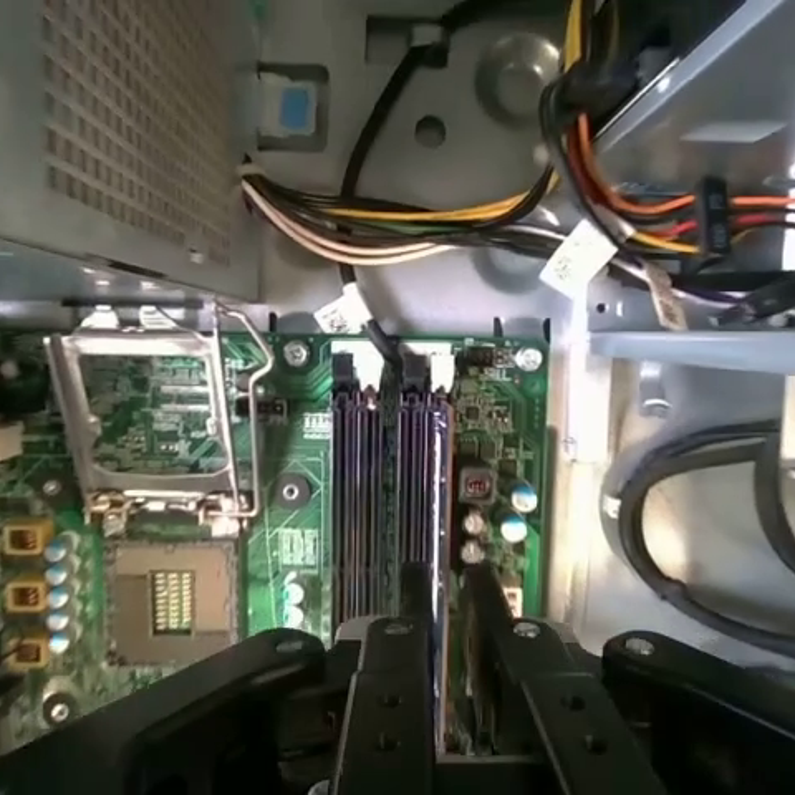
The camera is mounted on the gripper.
[request] Whats the length of the small white tag at [583, 255]
[reply] around 1.9 cm
[request] How wide is the small white tag at [583, 255], so I know how far to open the claw?
[reply] Around 1.3 cm, I'd say.
